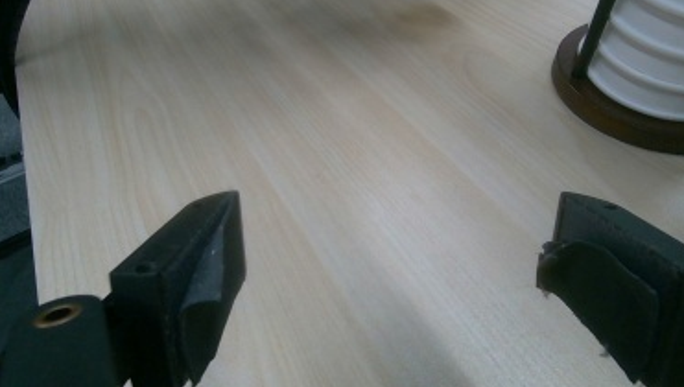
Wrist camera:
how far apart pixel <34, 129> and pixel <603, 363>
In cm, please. It's about 30.6 cm.
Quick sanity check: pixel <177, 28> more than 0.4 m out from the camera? Nope.
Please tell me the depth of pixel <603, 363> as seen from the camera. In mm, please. Roughly 135 mm.
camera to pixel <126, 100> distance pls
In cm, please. Roughly 24.9 cm from the viewpoint.
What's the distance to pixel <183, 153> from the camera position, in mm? About 216 mm from the camera.
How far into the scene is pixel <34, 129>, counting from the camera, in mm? About 240 mm.
